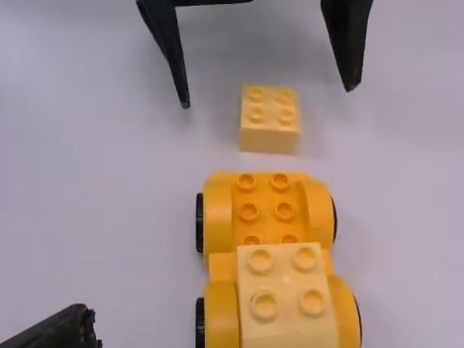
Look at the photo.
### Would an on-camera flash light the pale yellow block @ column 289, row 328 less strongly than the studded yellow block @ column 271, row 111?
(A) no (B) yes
A

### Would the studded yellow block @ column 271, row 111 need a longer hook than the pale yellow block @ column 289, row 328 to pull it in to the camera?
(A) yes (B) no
A

